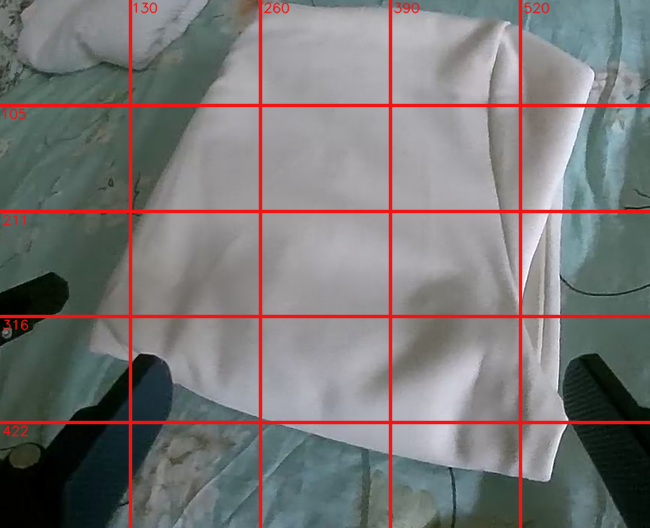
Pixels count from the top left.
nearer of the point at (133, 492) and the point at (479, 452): The point at (479, 452).
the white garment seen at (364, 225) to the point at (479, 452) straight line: 11.6 cm.
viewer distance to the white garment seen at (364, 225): 22.1 cm.
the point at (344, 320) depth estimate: 20.0 cm.
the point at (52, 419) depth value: 23.7 cm.
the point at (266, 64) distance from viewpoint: 27.8 cm.
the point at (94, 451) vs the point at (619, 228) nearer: The point at (94, 451).
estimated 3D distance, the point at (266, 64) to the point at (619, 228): 23.7 cm.
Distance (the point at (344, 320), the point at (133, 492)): 14.7 cm.
